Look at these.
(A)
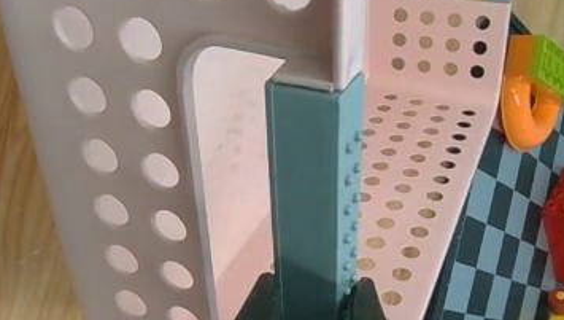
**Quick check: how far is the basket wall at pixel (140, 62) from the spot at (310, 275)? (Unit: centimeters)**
4.9 centimeters

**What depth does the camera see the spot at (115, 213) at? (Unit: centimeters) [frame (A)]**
15.0 centimeters

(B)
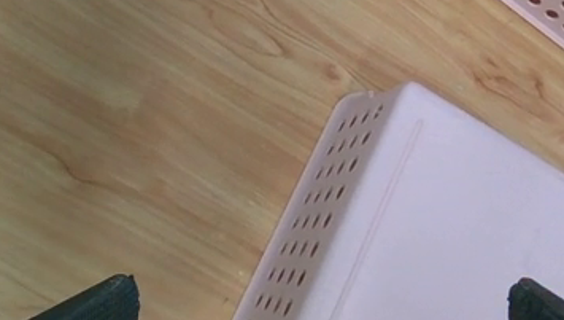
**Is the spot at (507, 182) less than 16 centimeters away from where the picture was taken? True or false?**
false

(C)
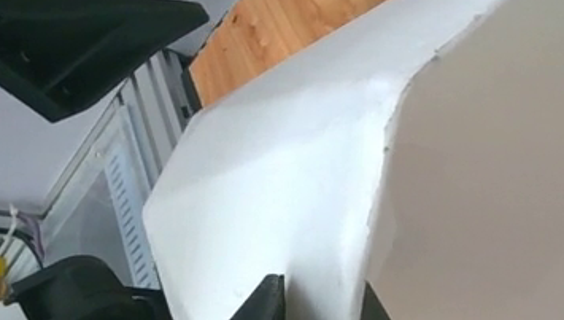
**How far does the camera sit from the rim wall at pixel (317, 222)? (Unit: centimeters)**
13.8 centimeters

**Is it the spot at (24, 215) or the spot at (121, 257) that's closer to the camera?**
the spot at (121, 257)

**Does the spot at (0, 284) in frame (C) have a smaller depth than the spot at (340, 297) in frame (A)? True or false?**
false

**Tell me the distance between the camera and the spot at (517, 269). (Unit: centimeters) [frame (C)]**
19.4 centimeters

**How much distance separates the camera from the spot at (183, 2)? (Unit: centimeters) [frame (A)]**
11.4 centimeters

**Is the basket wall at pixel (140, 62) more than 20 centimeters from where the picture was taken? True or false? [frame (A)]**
false

